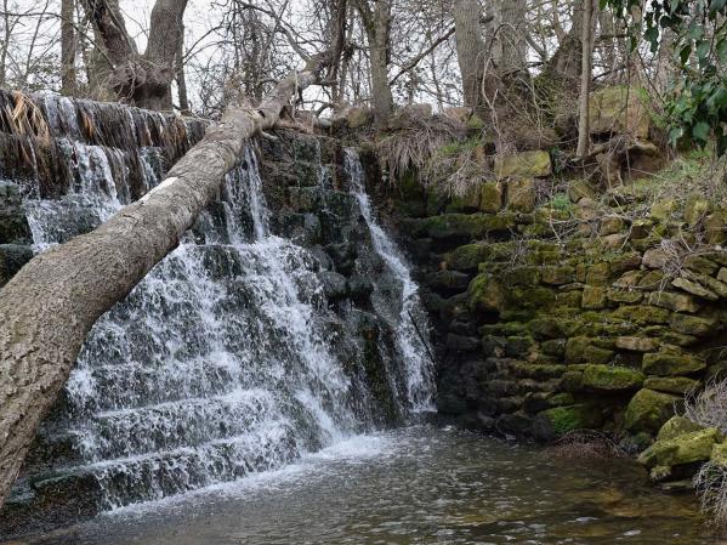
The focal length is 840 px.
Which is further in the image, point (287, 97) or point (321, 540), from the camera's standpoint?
point (287, 97)

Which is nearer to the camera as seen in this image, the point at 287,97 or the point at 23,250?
the point at 23,250

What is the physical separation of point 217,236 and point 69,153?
1722mm

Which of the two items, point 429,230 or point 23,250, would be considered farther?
point 429,230

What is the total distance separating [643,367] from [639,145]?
2785 mm

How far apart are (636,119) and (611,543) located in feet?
18.4

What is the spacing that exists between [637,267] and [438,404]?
2.60 metres

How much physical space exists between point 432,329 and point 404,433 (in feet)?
4.85

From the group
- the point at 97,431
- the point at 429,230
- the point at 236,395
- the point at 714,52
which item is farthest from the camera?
the point at 429,230

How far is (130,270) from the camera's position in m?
4.16

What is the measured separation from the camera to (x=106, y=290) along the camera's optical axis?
3.84 m

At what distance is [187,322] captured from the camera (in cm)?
749

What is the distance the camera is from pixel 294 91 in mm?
10554

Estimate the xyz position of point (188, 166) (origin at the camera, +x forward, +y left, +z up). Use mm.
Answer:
(5941, 1243, 750)

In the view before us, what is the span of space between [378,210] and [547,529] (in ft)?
19.3

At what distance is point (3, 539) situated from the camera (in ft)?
16.6

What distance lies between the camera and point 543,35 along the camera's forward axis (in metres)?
11.7

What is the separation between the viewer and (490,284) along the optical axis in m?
8.62

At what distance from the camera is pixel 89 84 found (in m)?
13.8

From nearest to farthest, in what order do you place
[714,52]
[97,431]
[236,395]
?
[714,52], [97,431], [236,395]

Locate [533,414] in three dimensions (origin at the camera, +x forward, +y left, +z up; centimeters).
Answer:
(793, -158, -132)

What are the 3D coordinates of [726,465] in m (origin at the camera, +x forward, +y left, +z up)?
(5.21, -2.19, -1.17)

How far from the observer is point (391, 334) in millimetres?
9161
